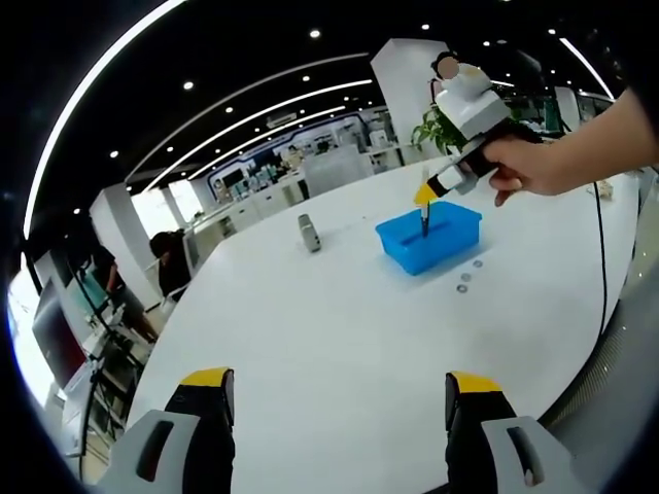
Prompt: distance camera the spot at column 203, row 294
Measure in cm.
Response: Maybe 55.6 cm.

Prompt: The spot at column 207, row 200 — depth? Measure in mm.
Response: 4712 mm or so.

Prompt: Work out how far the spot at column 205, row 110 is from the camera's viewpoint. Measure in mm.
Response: Looks like 2354 mm.

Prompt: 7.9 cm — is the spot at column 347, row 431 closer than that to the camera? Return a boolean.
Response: false

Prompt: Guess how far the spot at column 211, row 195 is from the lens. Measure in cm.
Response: It's about 475.5 cm away.

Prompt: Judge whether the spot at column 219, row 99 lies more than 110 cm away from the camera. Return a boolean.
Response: true

